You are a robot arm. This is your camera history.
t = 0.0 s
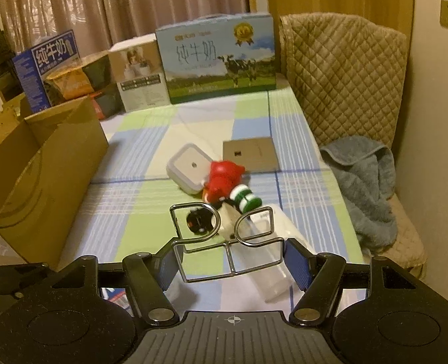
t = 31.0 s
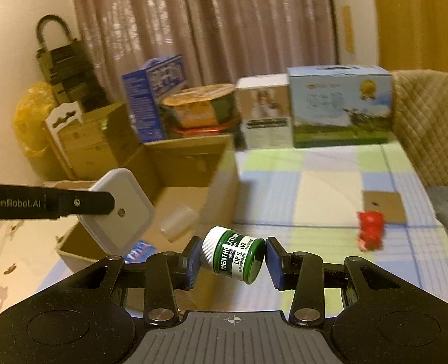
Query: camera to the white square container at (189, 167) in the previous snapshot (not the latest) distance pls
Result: Somewhere near 14.3 inches.
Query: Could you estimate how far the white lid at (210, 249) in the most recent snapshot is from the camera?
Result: 5.0 inches.
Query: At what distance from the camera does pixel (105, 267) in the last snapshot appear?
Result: 3.3 inches or so.
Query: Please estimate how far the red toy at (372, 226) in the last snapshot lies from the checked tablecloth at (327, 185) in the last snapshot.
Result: It comes to 6.6 inches.
